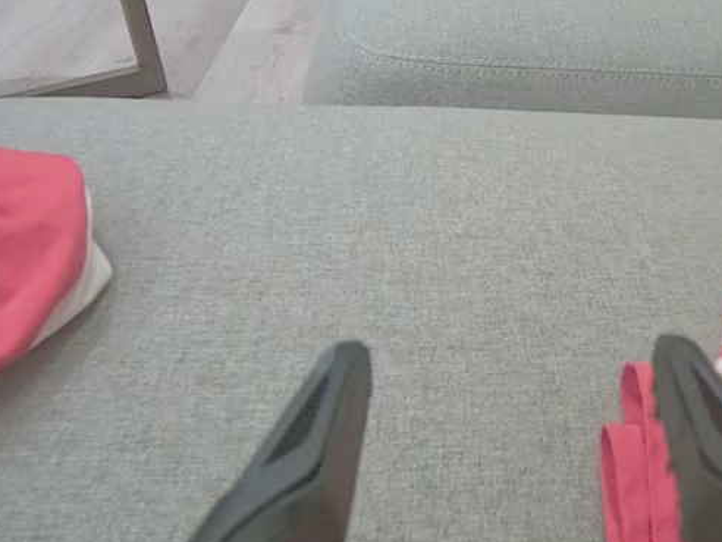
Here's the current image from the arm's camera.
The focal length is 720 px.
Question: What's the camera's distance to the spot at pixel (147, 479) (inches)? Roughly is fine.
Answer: I'd estimate 8 in.

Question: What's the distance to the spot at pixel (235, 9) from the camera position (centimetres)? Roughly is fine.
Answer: The camera is 161 cm from the spot at pixel (235, 9).

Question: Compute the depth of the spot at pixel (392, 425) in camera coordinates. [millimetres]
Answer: The depth is 205 mm.

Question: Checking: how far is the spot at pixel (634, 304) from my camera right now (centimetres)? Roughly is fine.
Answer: Roughly 24 cm from the viewpoint.

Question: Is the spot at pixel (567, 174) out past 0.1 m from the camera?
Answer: yep

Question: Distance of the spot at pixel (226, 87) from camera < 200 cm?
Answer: yep

